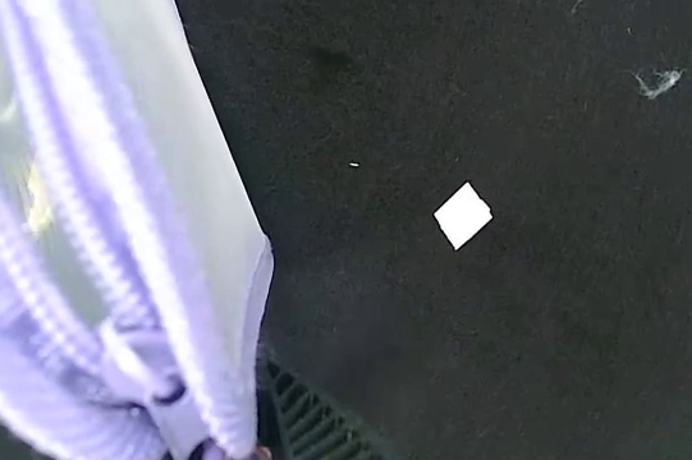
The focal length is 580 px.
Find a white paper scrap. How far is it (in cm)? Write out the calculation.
Pixel: (462, 214)
Endpoints: (442, 233), (483, 198)
Span in pixels = √((483 − 442)² + (233 − 198)²) = 54 px
Real span ≈ 2.5 cm
Distance from the camera = focal length × real span ÷ span in pixels = 580 × 2.5 ÷ 54 = 26.9 cm
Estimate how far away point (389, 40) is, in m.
0.26
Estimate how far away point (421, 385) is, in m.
0.29
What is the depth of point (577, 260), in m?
0.29
